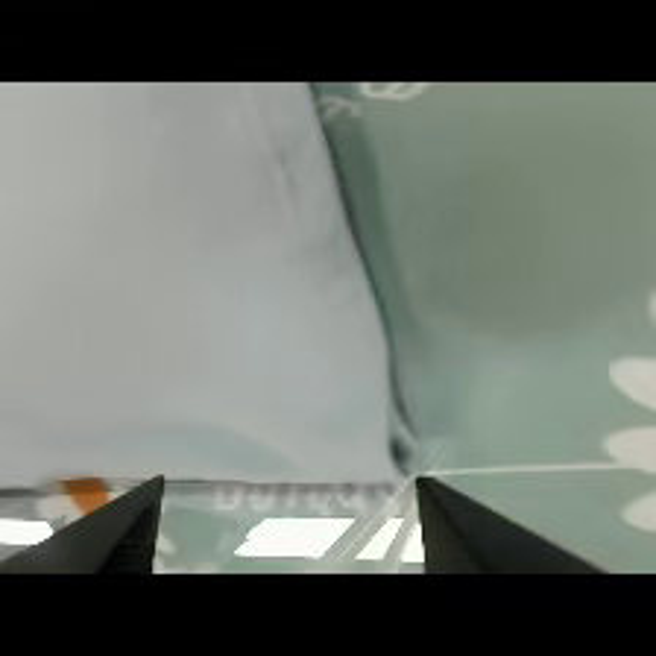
What distance is the spot at (516,267) from the camera at, in m? No need to be exact. 0.18 meters or so.
Under 0.08 meters from the camera, the spot at (470,209)? no
What's the as-the-crow-flies distance from the spot at (636,388) to the spot at (470,209), in m? No need to be exact. Straight line: 0.06 meters.
Is the spot at (194,311) nearer the camera than the spot at (616,206) is? no
Which sits further from the lens, the spot at (636,388) or the spot at (200,329)? The spot at (200,329) is farther.
What depth would a depth sensor at the camera report for the spot at (109,540), in m? No need to be exact. Roughly 0.15 meters from the viewpoint.
